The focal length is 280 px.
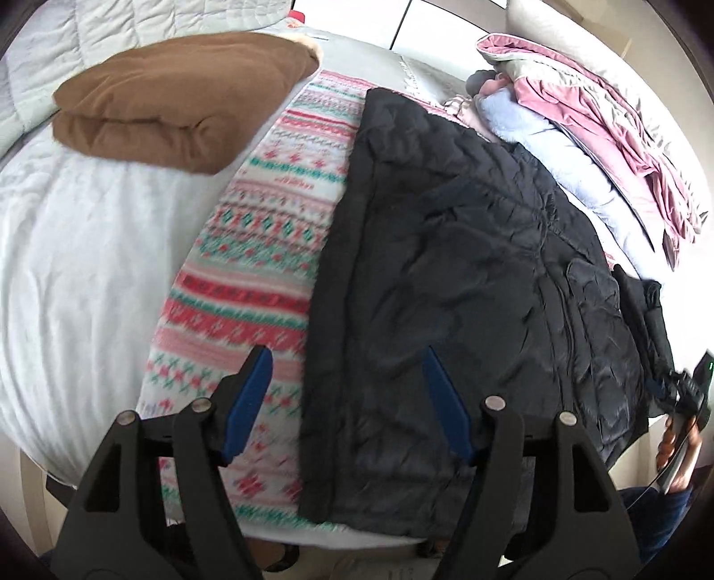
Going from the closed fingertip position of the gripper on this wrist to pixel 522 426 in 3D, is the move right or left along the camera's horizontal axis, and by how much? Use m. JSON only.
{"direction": "right", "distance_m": 0.050}

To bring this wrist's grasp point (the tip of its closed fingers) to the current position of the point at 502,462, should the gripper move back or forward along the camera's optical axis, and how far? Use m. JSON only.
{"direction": "back", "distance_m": 0.082}

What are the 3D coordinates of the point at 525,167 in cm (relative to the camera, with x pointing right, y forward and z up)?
(34.0, 40.9, 22.3)

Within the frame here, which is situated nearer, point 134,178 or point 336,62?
point 134,178

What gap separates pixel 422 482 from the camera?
132 millimetres

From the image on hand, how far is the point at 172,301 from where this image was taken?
156mm

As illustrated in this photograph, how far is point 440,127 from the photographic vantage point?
0.368m

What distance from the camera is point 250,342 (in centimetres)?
16.1

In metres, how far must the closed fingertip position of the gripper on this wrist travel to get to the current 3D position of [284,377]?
0.052

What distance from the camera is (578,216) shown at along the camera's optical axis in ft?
1.416

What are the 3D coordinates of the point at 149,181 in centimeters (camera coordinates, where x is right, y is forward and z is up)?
(-19.3, 20.1, 9.9)

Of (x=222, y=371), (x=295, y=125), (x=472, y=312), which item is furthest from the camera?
(x=295, y=125)

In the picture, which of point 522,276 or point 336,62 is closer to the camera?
point 522,276

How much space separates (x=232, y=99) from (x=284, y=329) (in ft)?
0.804

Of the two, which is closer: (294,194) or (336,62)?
(294,194)

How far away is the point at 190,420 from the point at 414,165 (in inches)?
12.91

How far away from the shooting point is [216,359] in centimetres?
14.8

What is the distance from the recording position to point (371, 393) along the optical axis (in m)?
0.156

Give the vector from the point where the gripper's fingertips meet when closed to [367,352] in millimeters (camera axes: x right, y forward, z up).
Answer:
(13, 38, -9)

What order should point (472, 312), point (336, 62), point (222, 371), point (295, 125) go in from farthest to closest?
point (336, 62), point (295, 125), point (472, 312), point (222, 371)

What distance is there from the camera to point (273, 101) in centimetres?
29.6

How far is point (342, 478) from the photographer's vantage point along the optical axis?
12.7cm

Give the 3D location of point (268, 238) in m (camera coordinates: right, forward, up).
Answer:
(-0.062, 0.206, 0.035)

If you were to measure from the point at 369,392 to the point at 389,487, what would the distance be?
6.3 cm

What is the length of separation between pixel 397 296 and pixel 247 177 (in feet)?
0.578

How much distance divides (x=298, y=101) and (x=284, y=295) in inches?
13.48

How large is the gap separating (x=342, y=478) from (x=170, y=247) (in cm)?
19.8
